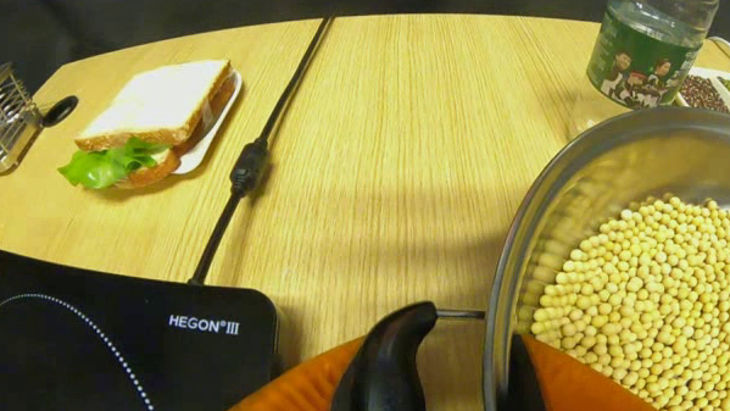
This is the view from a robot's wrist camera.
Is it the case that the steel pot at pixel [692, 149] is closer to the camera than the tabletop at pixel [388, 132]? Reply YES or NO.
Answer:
YES
